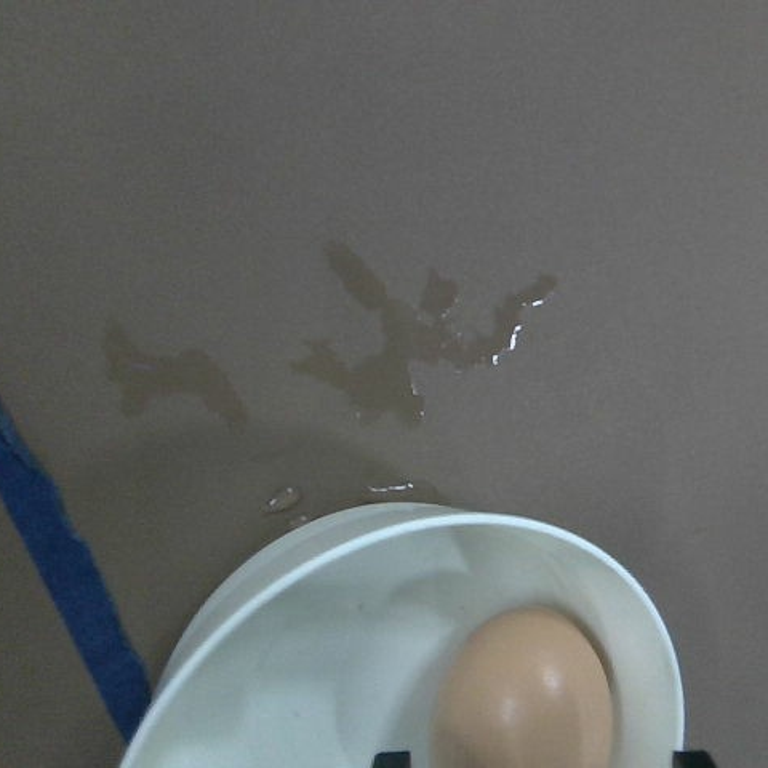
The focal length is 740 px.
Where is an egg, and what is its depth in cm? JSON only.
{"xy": [524, 703], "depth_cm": 16.9}
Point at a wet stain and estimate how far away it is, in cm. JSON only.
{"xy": [146, 376], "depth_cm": 15.5}
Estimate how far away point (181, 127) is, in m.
0.151
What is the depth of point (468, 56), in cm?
17.4
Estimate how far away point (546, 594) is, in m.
0.186
